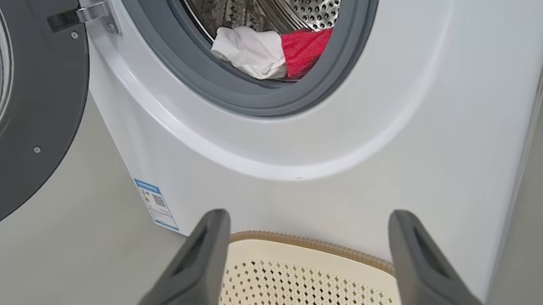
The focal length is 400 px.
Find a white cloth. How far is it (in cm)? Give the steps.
Pixel: (248, 47)
Endpoints: (212, 46), (285, 58)
Span in the image = sqrt((285 - 212)**2 + (58 - 46)**2) = 74 px
Real span ~ 10.2 cm
Distance = focal length * real span / span in the image = 400 * 10.2 / 74 = 55.1 cm
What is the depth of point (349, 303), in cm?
56.0
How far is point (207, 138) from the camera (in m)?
0.570
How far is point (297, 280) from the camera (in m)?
0.586
